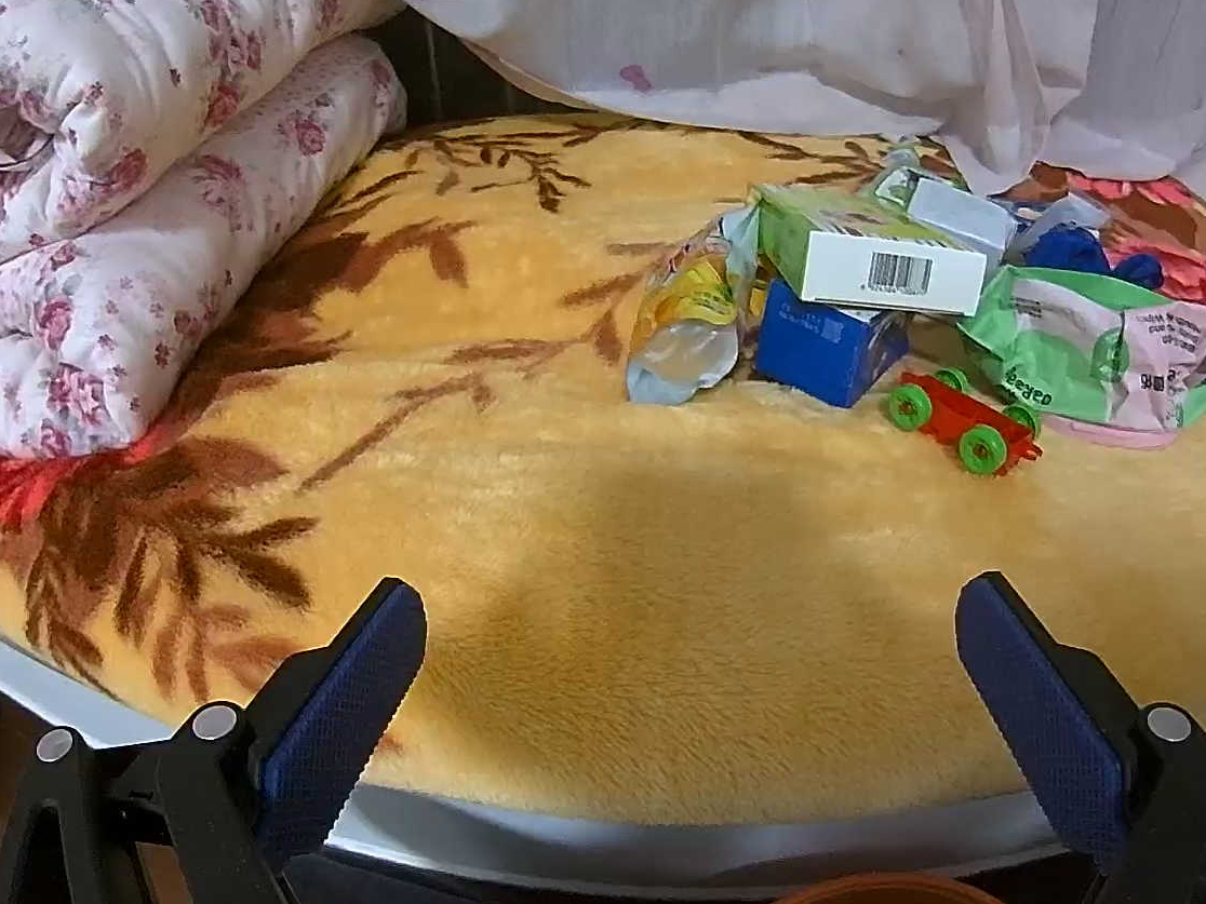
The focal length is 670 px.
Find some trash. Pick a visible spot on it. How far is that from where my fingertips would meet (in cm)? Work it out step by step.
Where the fingertips would meet: pixel (692, 576), depth ≈ 13.1 cm
Trash: pixel (825, 351), depth ≈ 29.5 cm
Ahead = object depth − fingertip depth = 29.5 − 13.1 = 16.4 cm
Right of the fingertips ≈ 5.9 cm
Down from the fingertips ≈ -5.8 cm
Total distance = √(ahead² + right² + down²) = √(16.4² + 5.9² + (-5.8)²) = 18.4 cm
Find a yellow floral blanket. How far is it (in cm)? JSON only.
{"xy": [692, 615], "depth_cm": 20.2}
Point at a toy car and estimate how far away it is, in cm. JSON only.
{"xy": [992, 439], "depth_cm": 24.4}
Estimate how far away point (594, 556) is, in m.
0.216
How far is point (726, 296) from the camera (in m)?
0.281
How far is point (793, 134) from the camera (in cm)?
62.1
